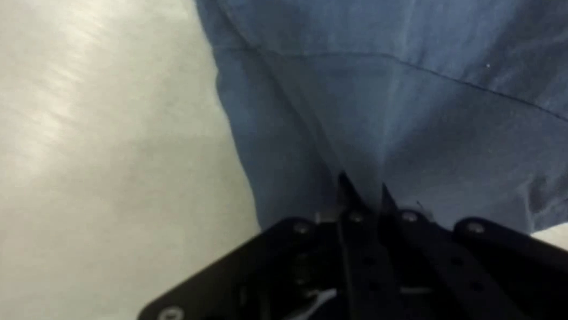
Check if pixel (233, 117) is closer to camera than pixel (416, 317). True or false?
False.
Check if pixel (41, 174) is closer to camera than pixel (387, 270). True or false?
False.
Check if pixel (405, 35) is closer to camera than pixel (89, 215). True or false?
True.
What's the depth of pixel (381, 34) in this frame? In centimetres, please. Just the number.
15.3
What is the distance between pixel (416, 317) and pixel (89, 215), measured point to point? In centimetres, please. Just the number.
17.7
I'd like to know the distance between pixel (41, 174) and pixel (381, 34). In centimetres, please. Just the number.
17.3
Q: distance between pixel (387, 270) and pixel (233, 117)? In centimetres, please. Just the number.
10.9
